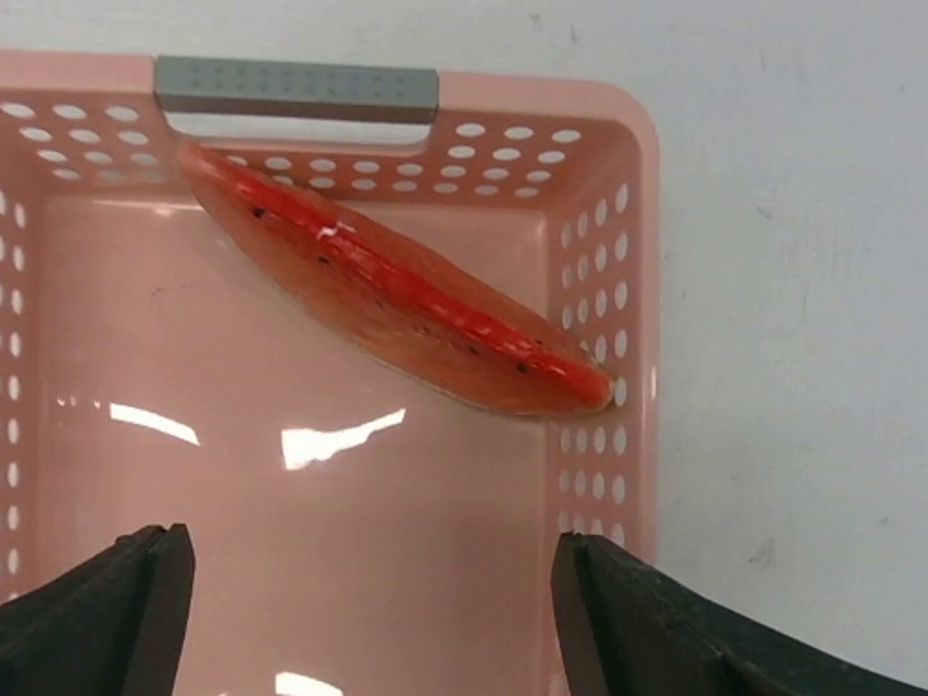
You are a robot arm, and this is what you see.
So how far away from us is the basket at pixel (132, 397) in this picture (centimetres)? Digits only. 29.8
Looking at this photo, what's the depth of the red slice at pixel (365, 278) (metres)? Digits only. 0.254
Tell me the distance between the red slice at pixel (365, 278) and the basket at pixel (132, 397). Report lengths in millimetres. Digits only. 104
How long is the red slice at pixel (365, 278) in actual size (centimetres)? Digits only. 14.5
